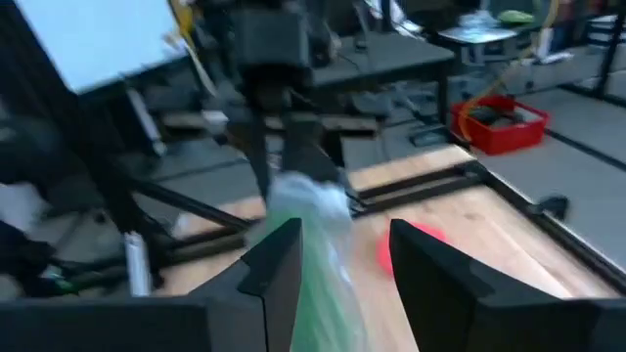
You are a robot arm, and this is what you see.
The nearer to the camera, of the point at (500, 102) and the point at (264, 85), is the point at (264, 85).
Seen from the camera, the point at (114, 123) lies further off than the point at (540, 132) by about 0.4 m.
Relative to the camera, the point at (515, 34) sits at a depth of 1.9 m.
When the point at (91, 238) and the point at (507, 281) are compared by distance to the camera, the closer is the point at (507, 281).
